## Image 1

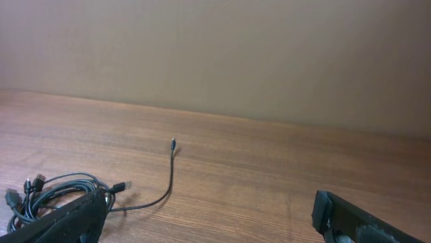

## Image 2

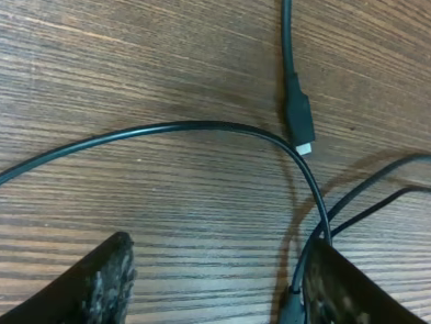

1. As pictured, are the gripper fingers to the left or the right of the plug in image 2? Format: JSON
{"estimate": "left"}
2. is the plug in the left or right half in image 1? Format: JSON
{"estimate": "left"}
